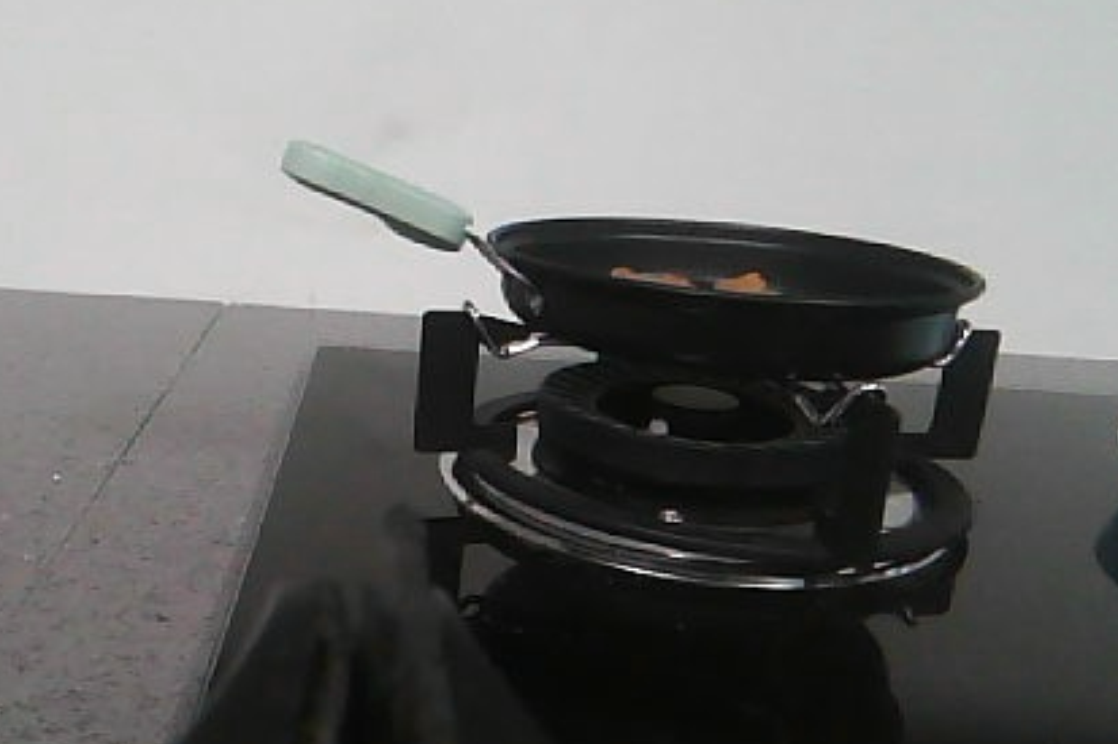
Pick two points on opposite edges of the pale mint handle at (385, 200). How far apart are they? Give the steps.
Real size ≈ 6.3 cm
Opposite edges: (286, 156), (467, 237)
Size in pixels = sqrt((467 - 286)^2 + (237 - 156)^2) = 198 px
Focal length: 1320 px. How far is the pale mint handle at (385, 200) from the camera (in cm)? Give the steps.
Depth = focal length * real size / size in pixels = 1320 * 6.3 / 198 = 42.0 cm
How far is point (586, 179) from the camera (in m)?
0.722
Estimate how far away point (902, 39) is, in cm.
69.3
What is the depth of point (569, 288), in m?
0.412
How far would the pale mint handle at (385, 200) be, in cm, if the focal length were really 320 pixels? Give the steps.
Depth = focal length * real size / size in pixels = 320 * 6.3 / 198 = 10.2 cm
